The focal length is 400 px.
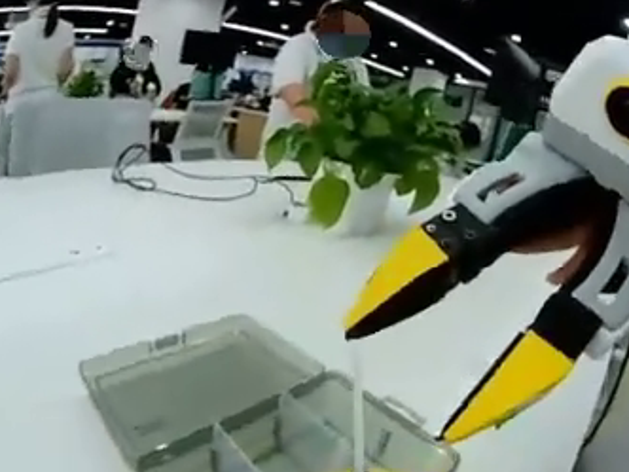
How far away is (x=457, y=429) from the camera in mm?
109

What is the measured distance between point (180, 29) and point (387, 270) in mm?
5902

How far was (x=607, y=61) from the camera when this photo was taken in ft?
0.360

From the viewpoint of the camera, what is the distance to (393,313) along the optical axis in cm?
14.5

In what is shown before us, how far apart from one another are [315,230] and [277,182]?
1.188 ft

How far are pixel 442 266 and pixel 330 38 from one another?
159.1 cm

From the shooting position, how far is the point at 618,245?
0.125m

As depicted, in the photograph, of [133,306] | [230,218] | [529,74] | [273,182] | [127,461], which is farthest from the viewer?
[529,74]

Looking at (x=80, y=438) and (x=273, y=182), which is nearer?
(x=80, y=438)

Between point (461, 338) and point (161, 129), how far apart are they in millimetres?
3122

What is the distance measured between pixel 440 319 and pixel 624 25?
4946mm

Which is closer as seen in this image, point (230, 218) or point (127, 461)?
point (127, 461)

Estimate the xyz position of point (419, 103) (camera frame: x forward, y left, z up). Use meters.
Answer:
(0.663, -0.178, 0.239)

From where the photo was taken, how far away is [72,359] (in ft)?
0.975

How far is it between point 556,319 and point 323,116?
644mm

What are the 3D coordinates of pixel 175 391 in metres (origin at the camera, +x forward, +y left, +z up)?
(0.256, 0.101, -0.106)

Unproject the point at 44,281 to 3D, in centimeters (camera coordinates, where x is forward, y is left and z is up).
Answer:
(40.8, 33.3, -4.1)

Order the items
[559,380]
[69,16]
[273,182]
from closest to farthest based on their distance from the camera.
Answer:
[559,380], [273,182], [69,16]

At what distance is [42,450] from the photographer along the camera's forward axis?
0.201 metres

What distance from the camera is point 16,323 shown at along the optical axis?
0.323 metres

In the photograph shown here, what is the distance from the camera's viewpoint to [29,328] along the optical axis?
0.320 meters

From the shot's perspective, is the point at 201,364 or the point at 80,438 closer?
the point at 80,438

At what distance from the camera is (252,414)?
0.234m
